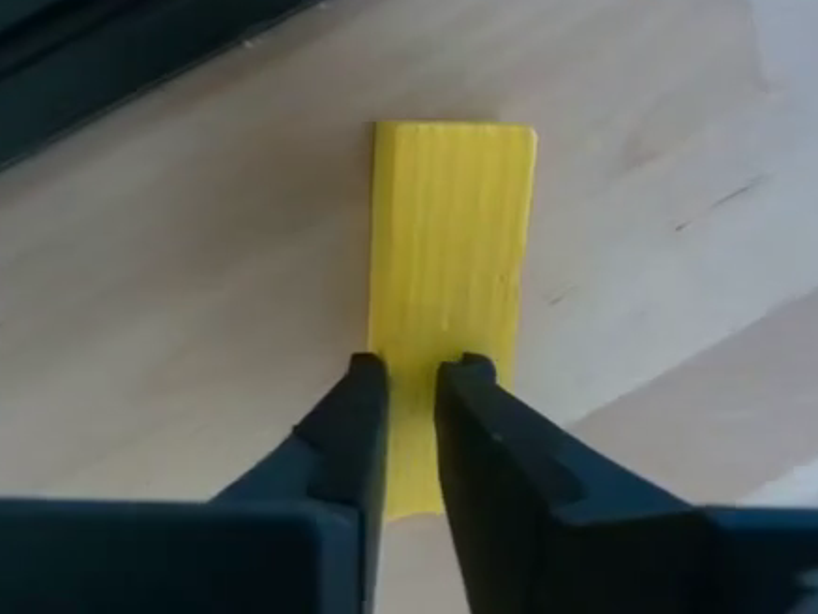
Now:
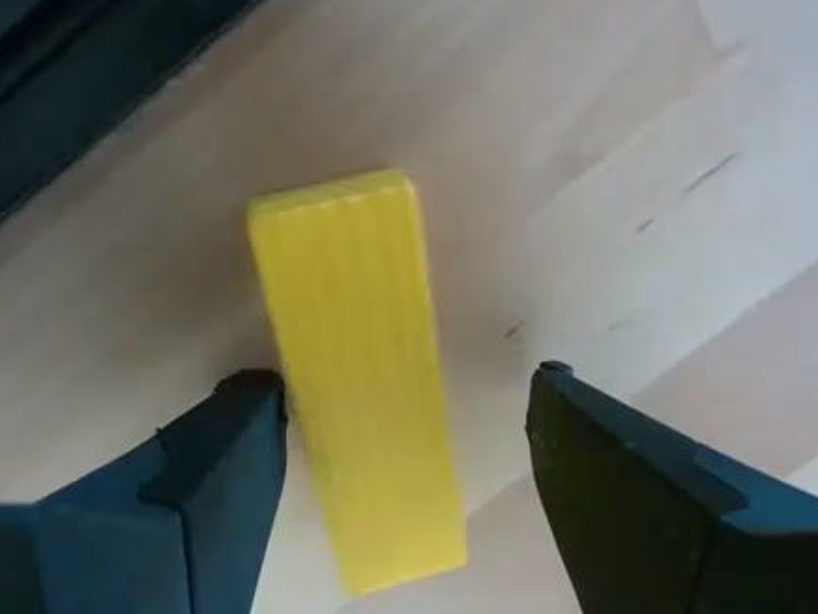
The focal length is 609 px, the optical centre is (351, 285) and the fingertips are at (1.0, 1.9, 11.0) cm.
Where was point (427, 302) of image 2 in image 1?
[522, 245]
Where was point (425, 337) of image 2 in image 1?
[512, 276]
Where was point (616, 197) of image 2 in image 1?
[661, 196]
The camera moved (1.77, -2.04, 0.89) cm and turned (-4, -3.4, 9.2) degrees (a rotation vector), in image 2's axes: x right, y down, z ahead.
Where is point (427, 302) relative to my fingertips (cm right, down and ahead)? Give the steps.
Match in image 1: (522, 245)
Lens distortion: small
With the camera's turn undone = (522, 245) rotated by (4, 3.4, -9.2) degrees = (551, 170)
Disparity in y = 170 - 302 = -132 px
Pixels from centre = 170 - 285 = -115 px
Depth = (focal length * move down - pixels from centre * move ahead) / disparity = (609 * (-2.04) - (-115) * 0.89) / (-132) = (-1242.36 - (-102.35)) / (-132) = -1140.01 / (-132) = 8.6 cm
Right of the camera = (x - centre x) * depth / focal length = (427 - 351) * 8.6 / 609 = 1.1 cm
Down from the camera = (y - centre y) * depth / focal length = (302 - 285) * 8.6 / 609 = 0.2 cm
From the fingertips = (right, down, depth) - fingertips = (1.1, 0.2, 8.6) - (1.0, 1.9, 11.0) = (0.1, -1.7, -2.4) cm
Would closing now pinch that exact spot? no
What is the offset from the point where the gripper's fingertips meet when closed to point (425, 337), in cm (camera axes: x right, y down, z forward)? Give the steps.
Match in image 1: (512, 276)
Lens distortion: small
With the camera's turn undone = (512, 276) rotated by (4, 3.4, -9.2) degrees = (545, 204)
Disparity in y = 204 - 337 = -133 px
Pixels from centre = 204 - 285 = -81 px
Depth = (focal length * move down - pixels from centre * move ahead) / disparity = (609 * (-2.04) - (-81) * 0.89) / (-133) = (-1242.36 - (-72.09)) / (-133) = -1170.27 / (-133) = 8.8 cm
Right of the camera = (x - centre x) * depth / focal length = (425 - 351) * 8.8 / 609 = 1.1 cm
Down from the camera = (y - centre y) * depth / focal length = (337 - 285) * 8.8 / 609 = 0.8 cm
From the fingertips = (right, down, depth) - fingertips = (1.1, 0.8, 8.8) - (1.0, 1.9, 11.0) = (0.1, -1.1, -2.2) cm
Would closing now pinch that exact spot? no
